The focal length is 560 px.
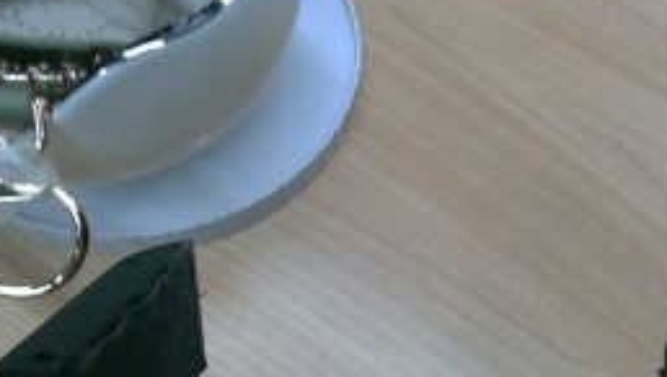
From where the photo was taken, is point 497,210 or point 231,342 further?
point 497,210

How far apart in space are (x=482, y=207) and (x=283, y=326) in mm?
89

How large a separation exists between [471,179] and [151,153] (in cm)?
12.5

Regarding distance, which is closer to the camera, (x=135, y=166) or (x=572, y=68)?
(x=135, y=166)

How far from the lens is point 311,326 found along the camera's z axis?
191 millimetres

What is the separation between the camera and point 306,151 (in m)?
0.208

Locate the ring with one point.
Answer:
(16, 244)

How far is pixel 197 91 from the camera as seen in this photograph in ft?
0.465

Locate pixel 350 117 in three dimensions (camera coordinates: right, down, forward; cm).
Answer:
(0.7, -2.8, 23.1)

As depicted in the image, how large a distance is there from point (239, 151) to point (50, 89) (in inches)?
3.19

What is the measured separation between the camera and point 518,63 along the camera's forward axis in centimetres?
25.2

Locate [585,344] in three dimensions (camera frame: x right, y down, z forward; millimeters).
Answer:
(92, 57, 194)

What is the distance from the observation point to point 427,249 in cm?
20.7

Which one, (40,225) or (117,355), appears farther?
(40,225)

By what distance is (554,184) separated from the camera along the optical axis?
224 millimetres

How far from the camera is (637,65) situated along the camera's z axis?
0.257 m

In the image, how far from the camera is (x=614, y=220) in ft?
0.715

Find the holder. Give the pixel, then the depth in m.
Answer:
[187, 78], 0.137 m

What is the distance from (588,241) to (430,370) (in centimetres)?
8.4
